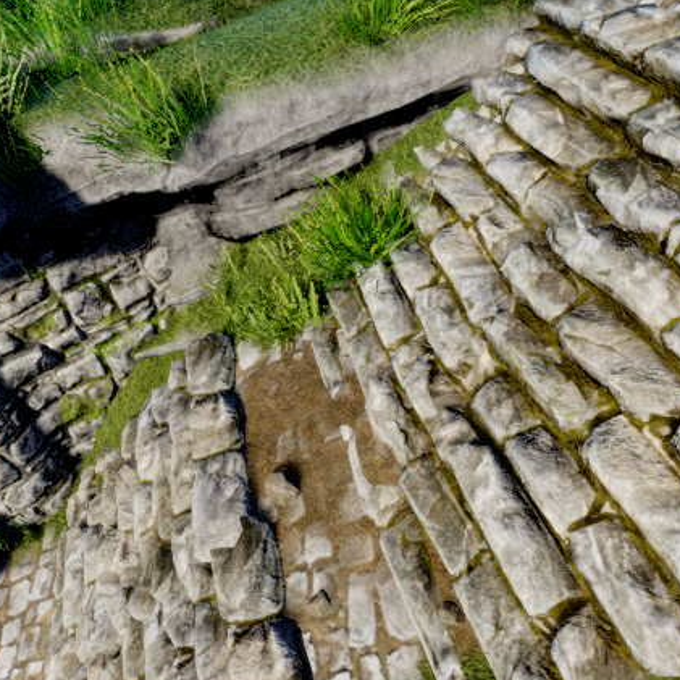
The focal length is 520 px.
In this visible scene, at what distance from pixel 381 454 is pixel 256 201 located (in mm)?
3028

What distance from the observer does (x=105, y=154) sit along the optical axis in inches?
200

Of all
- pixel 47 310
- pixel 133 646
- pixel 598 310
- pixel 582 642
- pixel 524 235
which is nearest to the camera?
pixel 582 642

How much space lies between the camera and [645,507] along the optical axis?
2534 mm

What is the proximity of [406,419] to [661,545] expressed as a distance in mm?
1890

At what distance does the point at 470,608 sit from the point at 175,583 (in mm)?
2617

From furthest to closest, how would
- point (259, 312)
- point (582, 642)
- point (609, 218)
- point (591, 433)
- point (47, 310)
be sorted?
point (47, 310) → point (259, 312) → point (609, 218) → point (591, 433) → point (582, 642)

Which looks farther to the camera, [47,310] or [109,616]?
[47,310]

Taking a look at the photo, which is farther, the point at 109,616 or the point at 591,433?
the point at 109,616

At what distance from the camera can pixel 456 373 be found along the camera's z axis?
12.5 ft

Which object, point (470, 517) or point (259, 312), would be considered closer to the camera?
point (470, 517)

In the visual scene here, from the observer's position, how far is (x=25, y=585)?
6.18 metres

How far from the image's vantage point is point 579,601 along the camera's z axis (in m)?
2.70

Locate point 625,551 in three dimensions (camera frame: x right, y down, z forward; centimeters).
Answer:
(148, 110, 259)

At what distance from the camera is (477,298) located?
3.83m

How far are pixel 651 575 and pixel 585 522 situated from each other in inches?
15.5

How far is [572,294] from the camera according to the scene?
3.37 meters

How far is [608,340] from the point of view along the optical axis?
120 inches

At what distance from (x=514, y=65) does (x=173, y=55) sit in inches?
125

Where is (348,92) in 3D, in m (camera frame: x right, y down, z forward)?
(0.07, -2.12, 4.70)

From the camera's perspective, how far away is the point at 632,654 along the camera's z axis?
2475 millimetres

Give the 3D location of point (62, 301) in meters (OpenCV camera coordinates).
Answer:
(-3.20, -0.42, 6.00)

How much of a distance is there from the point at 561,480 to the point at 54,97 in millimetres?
5660
